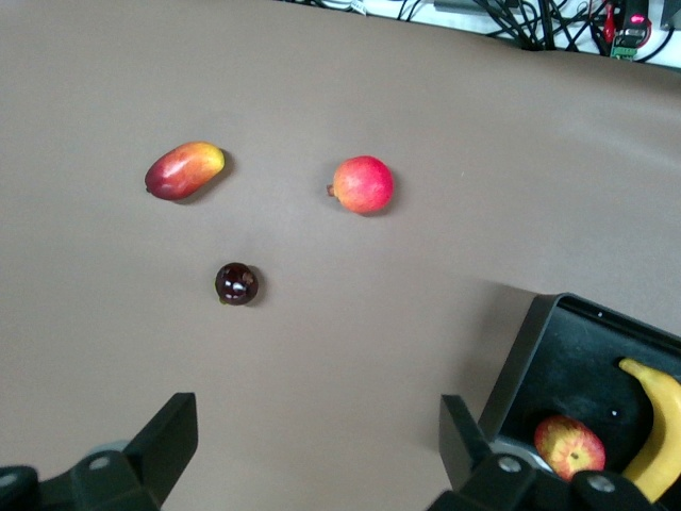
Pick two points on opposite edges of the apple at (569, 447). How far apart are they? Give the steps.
Actual size ≈ 6.6 cm
Edges: (550, 466), (589, 428)
Size in pixels = √((589 − 550)² + (466 − 428)²) = 54 px
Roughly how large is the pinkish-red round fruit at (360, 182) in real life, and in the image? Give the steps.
Actual size ≈ 7.8 cm
Edges: (336, 170), (390, 197)
Size in pixels = √((390 − 336)² + (197 − 170)²) = 60 px
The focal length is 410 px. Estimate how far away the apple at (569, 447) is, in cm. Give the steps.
Distance from the camera = focal length × actual size ÷ size in pixels = 410 × 6.6 ÷ 54 = 50.1 cm
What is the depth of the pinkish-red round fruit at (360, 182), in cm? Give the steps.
Distance from the camera = focal length × actual size ÷ size in pixels = 410 × 7.8 ÷ 60 = 53.3 cm
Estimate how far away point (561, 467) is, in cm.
48.6
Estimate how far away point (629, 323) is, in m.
0.471
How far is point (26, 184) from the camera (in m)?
0.672
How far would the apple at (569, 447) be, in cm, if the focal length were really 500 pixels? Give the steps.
Distance from the camera = focal length × actual size ÷ size in pixels = 500 × 6.6 ÷ 54 = 61.1 cm
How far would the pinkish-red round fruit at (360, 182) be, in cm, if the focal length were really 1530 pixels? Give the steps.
Distance from the camera = focal length × actual size ÷ size in pixels = 1530 × 7.8 ÷ 60 = 198.9 cm
